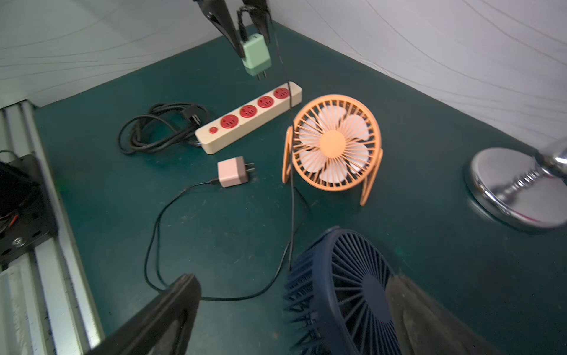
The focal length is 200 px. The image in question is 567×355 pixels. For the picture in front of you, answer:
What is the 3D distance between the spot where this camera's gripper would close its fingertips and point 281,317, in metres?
0.197

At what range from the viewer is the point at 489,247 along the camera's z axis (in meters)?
0.305

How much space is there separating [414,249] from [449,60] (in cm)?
41.1

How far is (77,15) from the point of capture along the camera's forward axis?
1.552 feet

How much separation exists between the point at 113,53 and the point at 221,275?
2.133 feet

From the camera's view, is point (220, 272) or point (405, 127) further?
point (405, 127)

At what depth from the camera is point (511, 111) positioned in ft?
1.359

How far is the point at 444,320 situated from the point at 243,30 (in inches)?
14.19

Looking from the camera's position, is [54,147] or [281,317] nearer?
[281,317]

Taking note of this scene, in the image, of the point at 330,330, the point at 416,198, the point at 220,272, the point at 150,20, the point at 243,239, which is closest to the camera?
the point at 330,330

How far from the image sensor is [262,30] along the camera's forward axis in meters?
0.298

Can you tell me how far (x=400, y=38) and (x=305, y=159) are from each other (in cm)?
42.5

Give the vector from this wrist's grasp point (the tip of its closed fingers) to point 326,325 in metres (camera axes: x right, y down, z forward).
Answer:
(0.027, 0.052, 0.049)

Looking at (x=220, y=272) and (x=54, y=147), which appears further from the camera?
(x=54, y=147)

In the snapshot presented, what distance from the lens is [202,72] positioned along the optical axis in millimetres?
574

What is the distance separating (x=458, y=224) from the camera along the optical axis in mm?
325

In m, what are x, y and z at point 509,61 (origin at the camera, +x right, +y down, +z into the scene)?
(0.426, -0.201, 0.382)

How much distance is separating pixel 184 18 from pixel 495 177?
2.835 ft

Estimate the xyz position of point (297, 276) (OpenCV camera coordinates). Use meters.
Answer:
(0.010, 0.094, 0.195)

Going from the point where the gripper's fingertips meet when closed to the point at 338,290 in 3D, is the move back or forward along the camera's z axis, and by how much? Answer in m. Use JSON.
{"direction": "forward", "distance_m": 0.070}

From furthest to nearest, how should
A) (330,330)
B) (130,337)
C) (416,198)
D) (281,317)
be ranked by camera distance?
1. (416,198)
2. (281,317)
3. (330,330)
4. (130,337)

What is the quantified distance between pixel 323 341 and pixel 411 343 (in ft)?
0.310

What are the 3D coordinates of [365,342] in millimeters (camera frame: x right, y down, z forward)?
(59, 121, 152)

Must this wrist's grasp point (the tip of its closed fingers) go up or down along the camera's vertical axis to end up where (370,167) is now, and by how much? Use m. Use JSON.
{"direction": "up", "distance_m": 0.059}

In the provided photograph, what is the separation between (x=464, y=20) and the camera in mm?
394

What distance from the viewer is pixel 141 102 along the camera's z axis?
49.0 cm

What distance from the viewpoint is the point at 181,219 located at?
1.058ft
